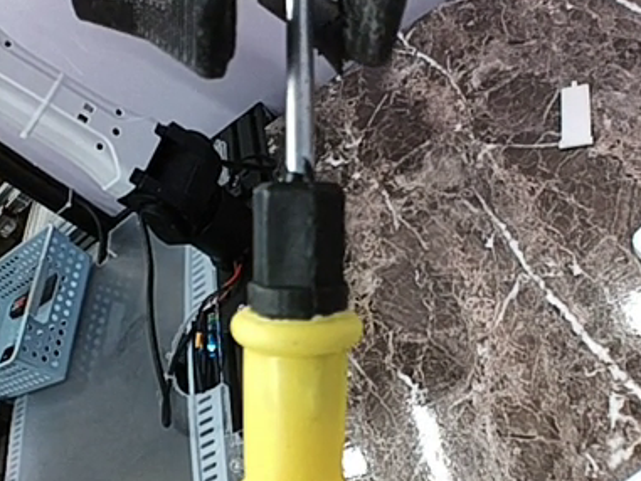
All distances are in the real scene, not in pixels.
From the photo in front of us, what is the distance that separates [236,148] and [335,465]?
2.064 feet

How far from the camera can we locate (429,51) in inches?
21.87

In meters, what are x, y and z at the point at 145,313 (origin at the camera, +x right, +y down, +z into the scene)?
(-0.195, 0.081, 0.619)

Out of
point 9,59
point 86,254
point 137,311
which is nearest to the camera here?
point 9,59

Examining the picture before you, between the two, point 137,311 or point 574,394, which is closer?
point 574,394

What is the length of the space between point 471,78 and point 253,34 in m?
0.265

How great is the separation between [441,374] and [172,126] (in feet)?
0.963

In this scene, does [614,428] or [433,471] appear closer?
[614,428]

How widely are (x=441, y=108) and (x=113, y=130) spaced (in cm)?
28.5

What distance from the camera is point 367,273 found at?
461 millimetres

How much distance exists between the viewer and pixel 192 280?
59.5 centimetres

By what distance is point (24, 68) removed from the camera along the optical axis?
1.295ft

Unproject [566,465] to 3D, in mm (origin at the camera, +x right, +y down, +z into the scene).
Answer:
(142, 127, 294)

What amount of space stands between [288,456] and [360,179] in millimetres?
458

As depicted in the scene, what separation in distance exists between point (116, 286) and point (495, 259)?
1.586 feet

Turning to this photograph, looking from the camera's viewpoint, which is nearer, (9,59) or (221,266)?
(9,59)

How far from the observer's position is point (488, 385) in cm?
35.0

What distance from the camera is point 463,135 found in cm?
47.3

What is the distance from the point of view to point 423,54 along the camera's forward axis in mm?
559

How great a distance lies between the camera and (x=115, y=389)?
58.7 cm

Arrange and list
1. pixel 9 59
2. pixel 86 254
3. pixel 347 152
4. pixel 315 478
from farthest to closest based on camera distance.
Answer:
1. pixel 86 254
2. pixel 347 152
3. pixel 9 59
4. pixel 315 478

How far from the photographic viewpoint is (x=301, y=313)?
76 mm

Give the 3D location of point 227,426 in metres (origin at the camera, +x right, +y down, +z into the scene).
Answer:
(-0.077, 0.155, 0.461)
